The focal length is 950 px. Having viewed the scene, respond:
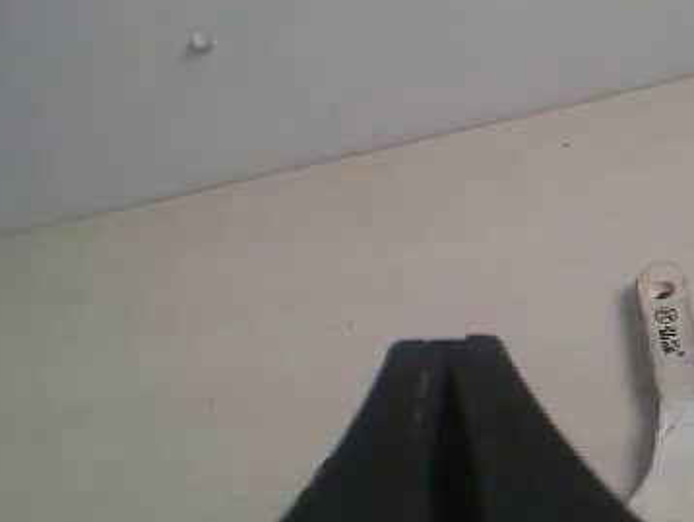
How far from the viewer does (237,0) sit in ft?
2.400

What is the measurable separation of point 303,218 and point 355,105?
112 mm

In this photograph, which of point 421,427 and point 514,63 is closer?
point 421,427

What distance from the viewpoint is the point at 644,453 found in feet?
1.306

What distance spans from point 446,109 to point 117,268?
0.281 m

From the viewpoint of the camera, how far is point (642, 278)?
0.476 metres

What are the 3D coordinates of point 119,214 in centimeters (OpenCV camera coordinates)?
(-19.6, -4.2, 85.1)

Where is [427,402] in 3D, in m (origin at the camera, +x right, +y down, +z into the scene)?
(0.008, 0.014, 0.100)

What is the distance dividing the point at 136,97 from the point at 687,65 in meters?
0.452

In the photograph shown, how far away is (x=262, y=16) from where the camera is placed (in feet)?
2.403

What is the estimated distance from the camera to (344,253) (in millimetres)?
638

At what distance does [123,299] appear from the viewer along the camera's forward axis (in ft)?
2.335

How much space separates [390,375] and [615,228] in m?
0.452

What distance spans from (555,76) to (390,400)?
618mm

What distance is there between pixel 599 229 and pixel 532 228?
0.149ft

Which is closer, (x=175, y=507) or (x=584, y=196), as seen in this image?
(x=175, y=507)

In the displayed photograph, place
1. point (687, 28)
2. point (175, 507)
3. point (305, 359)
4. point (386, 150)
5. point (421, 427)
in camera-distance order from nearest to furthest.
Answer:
point (421, 427) → point (175, 507) → point (305, 359) → point (687, 28) → point (386, 150)

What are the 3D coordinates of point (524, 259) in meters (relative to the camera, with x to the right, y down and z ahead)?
(0.101, -0.001, 0.545)

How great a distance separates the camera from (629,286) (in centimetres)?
48.7

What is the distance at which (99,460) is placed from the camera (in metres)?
0.557

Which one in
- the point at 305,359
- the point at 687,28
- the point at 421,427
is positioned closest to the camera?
the point at 421,427

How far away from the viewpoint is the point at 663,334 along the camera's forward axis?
17.21 inches

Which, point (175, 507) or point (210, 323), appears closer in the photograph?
point (175, 507)
